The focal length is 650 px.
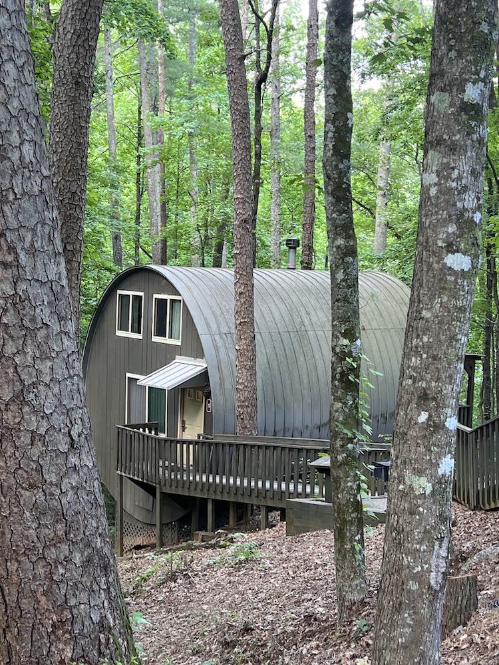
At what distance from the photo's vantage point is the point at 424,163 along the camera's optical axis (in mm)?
3713

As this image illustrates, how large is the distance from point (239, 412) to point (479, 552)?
6.71m

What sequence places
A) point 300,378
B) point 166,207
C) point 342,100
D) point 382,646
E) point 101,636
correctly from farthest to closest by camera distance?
point 166,207 > point 300,378 > point 342,100 > point 382,646 > point 101,636

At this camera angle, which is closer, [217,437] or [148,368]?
[217,437]

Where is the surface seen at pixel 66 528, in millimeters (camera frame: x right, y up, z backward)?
(-827, -887, -2928)

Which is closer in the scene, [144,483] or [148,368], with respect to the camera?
[144,483]

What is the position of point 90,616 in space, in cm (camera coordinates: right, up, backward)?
(-72, -129, -293)

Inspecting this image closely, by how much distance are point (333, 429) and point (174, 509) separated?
8.40 meters

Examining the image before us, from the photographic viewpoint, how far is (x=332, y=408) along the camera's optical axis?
5.29 metres

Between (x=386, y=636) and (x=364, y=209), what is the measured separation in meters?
24.5

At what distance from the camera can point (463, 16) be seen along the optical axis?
3555 millimetres

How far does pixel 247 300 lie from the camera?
1227 centimetres

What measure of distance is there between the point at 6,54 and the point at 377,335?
557 inches

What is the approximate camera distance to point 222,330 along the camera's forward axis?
13695 millimetres

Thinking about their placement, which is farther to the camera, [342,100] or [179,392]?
[179,392]

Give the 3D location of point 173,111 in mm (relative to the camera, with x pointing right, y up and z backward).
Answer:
(-3370, 9872, -28844)

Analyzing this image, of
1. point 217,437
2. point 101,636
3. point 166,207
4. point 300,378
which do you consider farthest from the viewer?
point 166,207

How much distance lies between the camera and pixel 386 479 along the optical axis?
10.5m

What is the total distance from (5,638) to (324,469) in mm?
6986

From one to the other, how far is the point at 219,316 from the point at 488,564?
887cm

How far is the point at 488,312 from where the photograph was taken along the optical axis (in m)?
18.3

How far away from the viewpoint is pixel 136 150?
2959 cm

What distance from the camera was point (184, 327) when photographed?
14.4 metres
